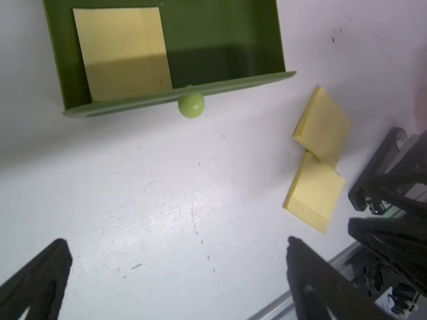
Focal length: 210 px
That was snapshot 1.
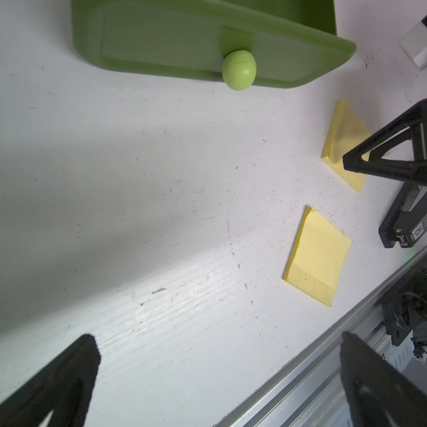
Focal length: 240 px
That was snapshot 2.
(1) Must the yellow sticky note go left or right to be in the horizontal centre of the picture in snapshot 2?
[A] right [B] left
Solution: B
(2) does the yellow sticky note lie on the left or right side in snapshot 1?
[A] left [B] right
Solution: A
